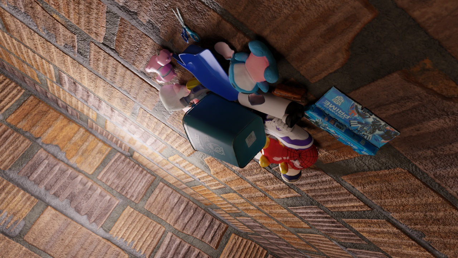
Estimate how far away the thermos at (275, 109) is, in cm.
103.0
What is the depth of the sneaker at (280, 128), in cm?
112.1
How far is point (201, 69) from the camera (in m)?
1.067
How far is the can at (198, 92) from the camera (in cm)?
125.7
